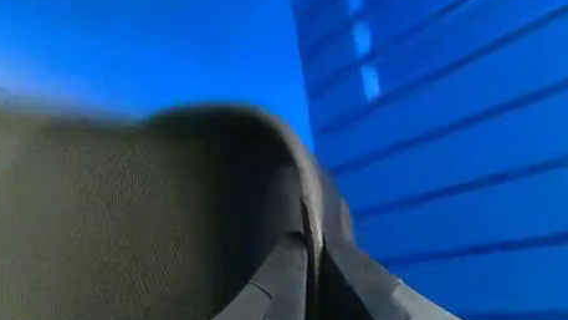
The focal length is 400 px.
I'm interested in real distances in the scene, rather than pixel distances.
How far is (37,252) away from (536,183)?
0.216 metres

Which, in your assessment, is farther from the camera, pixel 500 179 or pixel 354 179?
pixel 354 179

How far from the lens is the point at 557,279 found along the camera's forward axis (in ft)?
0.559

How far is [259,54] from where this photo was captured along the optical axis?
11.23 inches

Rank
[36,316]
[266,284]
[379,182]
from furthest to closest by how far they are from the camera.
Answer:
1. [379,182]
2. [36,316]
3. [266,284]

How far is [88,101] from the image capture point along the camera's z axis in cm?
19.9

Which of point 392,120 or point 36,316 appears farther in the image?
point 392,120

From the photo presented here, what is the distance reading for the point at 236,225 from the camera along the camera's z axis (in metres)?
0.163

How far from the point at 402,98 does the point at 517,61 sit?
0.062m

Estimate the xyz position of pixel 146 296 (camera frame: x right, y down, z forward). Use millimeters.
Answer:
(-58, 57, 165)

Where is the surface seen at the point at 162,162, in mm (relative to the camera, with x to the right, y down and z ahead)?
(-56, 1, 184)

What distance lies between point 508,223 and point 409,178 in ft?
0.187

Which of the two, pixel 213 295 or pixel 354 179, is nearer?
pixel 213 295

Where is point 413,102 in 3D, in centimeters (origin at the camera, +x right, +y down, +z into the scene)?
(7.4, -3.3, 23.6)

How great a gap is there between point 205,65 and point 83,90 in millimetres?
77

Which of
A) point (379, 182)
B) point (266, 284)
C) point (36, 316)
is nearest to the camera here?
point (266, 284)

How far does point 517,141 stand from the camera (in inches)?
7.53

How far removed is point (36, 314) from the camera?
15.1 cm

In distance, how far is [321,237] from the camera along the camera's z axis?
97mm

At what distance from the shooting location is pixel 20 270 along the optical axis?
15.4cm

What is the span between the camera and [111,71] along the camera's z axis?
0.211 metres

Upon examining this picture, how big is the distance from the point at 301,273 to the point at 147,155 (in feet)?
0.421

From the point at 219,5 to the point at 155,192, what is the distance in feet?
0.487
